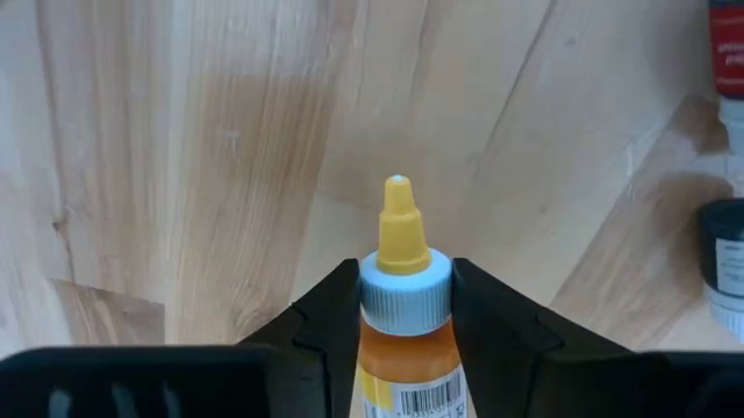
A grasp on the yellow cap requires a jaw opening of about 1 cm.
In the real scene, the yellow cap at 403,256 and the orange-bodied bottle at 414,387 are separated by 4 cm, point to point.
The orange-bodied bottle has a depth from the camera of 10 cm.
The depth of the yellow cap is 10 cm.
